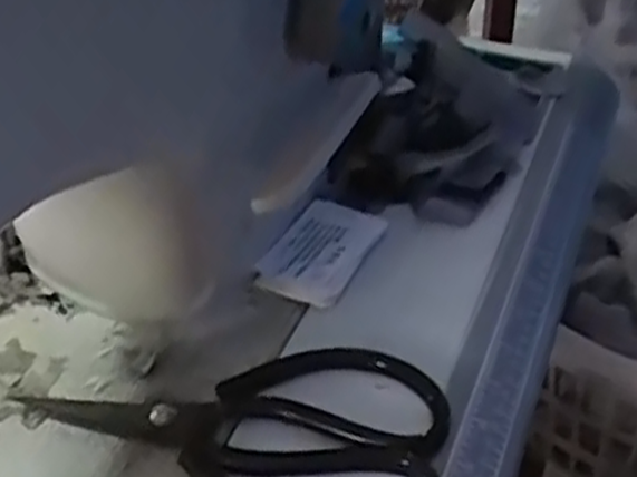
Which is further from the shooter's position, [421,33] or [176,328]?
[421,33]

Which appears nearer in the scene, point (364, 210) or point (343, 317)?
point (343, 317)

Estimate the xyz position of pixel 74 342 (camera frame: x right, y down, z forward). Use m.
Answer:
(-0.116, 0.050, 0.427)

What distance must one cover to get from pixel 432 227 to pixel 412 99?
11.3 cm

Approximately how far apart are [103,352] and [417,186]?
0.20 m

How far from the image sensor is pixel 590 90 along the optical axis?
22.95 inches

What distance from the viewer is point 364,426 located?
0.38 m

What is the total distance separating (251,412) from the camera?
386 mm

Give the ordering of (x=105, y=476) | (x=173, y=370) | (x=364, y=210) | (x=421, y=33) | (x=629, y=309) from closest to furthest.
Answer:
1. (x=105, y=476)
2. (x=173, y=370)
3. (x=364, y=210)
4. (x=421, y=33)
5. (x=629, y=309)

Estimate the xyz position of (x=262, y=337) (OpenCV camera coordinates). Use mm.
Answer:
(-27, 48, 429)

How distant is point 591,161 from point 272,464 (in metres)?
0.39

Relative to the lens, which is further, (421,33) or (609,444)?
(609,444)

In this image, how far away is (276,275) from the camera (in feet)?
1.49

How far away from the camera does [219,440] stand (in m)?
0.38

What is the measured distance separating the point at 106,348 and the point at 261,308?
0.08 meters

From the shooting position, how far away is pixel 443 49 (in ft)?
1.91

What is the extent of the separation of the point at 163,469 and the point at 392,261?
170 millimetres

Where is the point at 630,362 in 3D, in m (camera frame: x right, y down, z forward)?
(0.203, 0.081, 0.570)

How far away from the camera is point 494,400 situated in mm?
407

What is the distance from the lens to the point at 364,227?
480mm

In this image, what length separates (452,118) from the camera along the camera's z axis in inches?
20.87

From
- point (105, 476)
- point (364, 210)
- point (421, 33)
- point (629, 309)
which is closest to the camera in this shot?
point (105, 476)

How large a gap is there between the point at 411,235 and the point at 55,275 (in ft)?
0.62
